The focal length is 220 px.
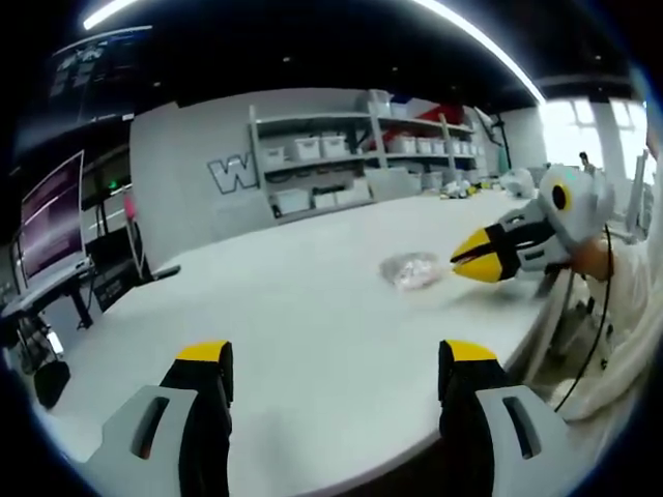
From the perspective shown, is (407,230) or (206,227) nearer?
(407,230)

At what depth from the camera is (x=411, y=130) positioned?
10.638 feet

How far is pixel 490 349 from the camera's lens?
12.6cm

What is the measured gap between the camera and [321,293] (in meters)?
0.29

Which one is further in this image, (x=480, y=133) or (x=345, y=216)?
(x=480, y=133)

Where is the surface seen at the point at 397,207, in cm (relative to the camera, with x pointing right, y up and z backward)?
(30.8, 20.3, -104.1)

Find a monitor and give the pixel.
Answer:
(52,223)

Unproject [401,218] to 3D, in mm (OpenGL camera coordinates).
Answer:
(232, 103, -736)

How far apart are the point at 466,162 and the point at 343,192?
2.82 m

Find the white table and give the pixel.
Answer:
(311, 311)

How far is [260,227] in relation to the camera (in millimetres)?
1481

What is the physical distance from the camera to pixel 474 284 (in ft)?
0.74

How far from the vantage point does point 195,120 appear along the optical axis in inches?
82.97

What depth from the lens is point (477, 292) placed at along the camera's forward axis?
0.21 m

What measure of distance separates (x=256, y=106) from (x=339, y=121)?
3.980ft

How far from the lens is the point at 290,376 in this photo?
0.492 ft

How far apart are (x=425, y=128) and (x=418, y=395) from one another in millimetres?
4015

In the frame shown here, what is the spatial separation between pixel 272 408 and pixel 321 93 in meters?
3.73

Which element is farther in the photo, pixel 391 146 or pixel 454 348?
pixel 391 146

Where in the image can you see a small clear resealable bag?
(412, 270)
